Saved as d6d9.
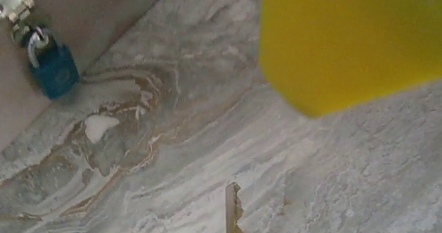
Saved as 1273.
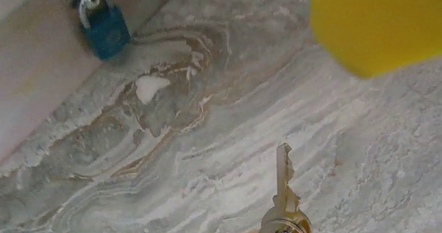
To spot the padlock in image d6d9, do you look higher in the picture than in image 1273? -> no
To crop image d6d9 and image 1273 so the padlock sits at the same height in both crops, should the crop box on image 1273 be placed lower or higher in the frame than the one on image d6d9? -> higher
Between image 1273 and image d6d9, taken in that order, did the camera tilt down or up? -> up
